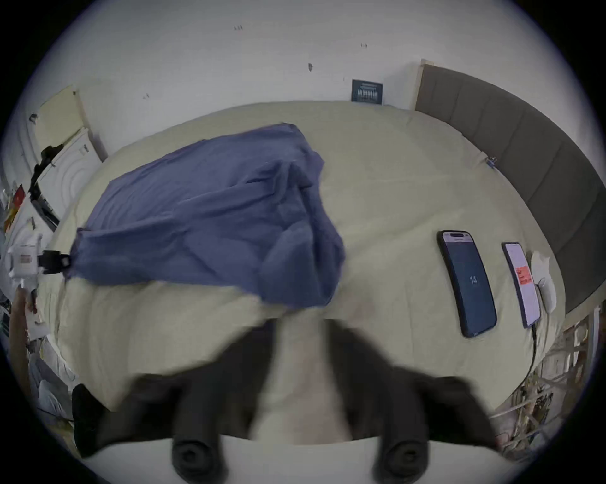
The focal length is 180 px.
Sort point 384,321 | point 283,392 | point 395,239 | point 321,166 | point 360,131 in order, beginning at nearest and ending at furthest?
point 283,392
point 384,321
point 395,239
point 321,166
point 360,131

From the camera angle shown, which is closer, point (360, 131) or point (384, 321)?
point (384, 321)

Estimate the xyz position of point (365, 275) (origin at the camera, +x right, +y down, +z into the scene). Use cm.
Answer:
(6.8, 3.5, 18.4)

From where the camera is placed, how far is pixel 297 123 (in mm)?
439

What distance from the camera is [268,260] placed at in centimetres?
16.9

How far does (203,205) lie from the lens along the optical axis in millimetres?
200

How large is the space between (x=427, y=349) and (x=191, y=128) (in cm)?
95.4

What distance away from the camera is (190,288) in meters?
0.177

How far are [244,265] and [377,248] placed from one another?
0.151 m

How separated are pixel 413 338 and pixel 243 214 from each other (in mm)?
232

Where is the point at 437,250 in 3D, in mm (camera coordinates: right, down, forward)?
(180, 11, 197)

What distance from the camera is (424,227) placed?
216mm

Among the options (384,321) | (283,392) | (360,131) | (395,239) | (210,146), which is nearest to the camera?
(283,392)

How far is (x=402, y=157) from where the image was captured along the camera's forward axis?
31.7 cm

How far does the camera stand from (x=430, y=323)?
5.85 inches

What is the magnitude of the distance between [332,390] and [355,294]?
9.7 cm

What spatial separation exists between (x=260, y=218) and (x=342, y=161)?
0.660 ft

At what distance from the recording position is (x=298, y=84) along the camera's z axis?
2.257 feet

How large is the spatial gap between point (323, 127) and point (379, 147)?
16.4 centimetres

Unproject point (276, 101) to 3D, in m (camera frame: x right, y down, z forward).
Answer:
(-0.143, -0.743, 0.748)

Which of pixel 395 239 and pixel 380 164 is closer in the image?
pixel 395 239

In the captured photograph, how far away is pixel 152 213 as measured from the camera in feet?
0.700

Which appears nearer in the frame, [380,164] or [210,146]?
[380,164]
